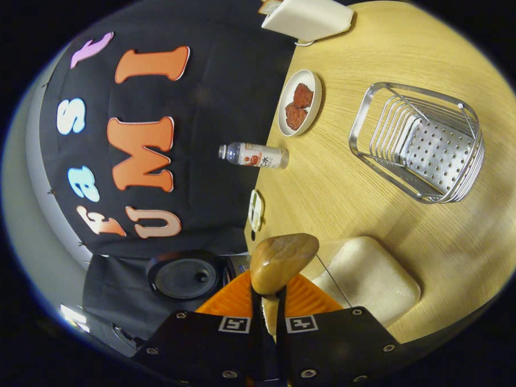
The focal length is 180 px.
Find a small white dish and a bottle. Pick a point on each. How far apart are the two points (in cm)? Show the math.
Small white dish: at (303, 77), depth ≈ 39.8 cm
Bottle: at (241, 153), depth ≈ 46.0 cm
Difference in the image plane ≈ 28.9 cm
Depth difference = 46.0 − 39.8 = 6.2 cm
Straight-line distance = √(difference in the image plane² + depth difference²) = √(28.9² + 6.2²) = 29.6 cm
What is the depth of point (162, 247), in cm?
95.0
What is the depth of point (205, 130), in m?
0.650
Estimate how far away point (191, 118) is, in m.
0.603
